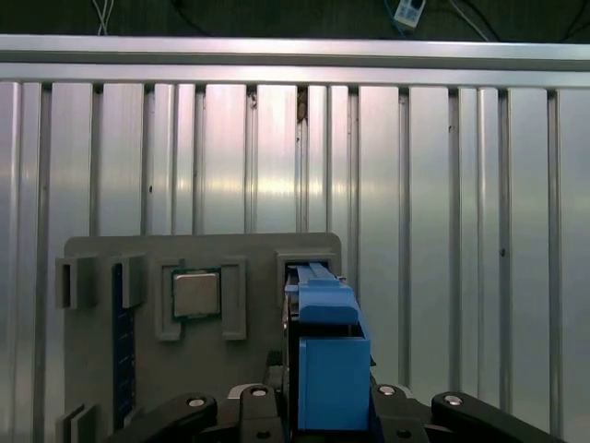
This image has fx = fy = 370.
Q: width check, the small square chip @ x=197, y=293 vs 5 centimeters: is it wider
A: no
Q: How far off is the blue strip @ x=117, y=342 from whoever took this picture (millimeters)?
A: 251 millimeters
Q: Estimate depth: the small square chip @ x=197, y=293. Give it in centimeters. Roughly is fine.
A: 26 centimeters
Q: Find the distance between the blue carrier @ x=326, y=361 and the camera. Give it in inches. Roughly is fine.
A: 4 inches
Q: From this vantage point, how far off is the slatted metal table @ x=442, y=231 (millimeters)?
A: 287 millimeters
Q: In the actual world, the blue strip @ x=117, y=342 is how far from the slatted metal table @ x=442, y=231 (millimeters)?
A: 254 millimeters
